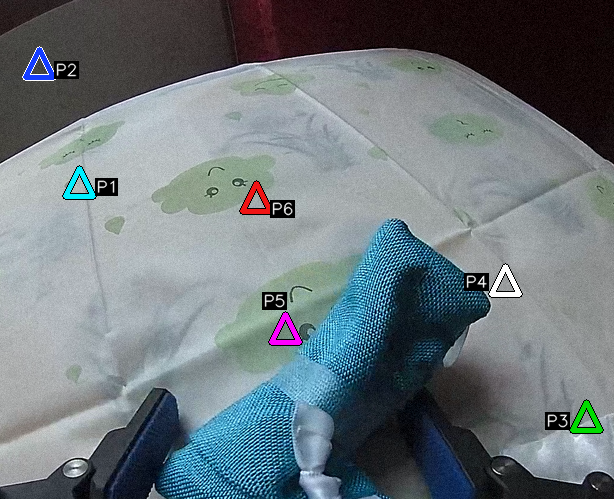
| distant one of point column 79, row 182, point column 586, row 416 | point column 79, row 182 |
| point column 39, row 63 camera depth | 45.4 cm |
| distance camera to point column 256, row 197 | 18.2 cm |
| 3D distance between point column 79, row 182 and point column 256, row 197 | 11.8 cm |
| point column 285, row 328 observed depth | 13.4 cm |
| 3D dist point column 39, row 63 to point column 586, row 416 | 77.9 cm |
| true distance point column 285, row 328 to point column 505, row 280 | 10.2 cm |
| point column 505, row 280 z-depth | 15.1 cm |
